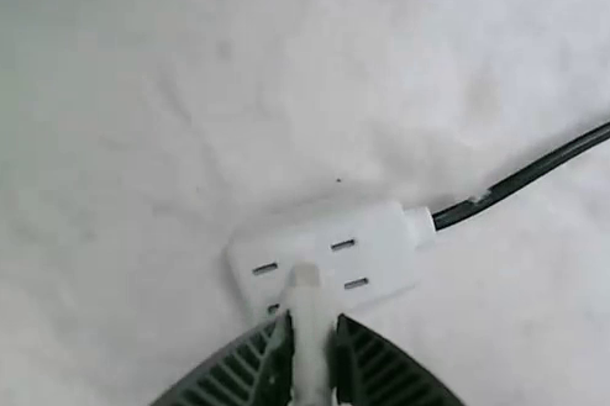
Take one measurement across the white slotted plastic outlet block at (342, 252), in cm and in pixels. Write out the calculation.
Physical size ≈ 5.8 cm
Edge pixels: (237, 284), (432, 226)
Size in the image = √((432 - 237)² + (284 - 226)²) = 203 px
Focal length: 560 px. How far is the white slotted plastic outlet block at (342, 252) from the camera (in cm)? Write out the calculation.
Distance from the camera = focal length × physical size / size in the image = 560 × 5.8 / 203 = 16.0 cm
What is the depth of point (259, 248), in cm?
15.5
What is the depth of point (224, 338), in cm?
17.6
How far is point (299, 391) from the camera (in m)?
0.125
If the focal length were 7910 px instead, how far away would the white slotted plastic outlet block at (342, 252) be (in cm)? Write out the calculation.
Distance from the camera = focal length × physical size / size in the image = 7910 × 5.8 / 203 = 226.0 cm
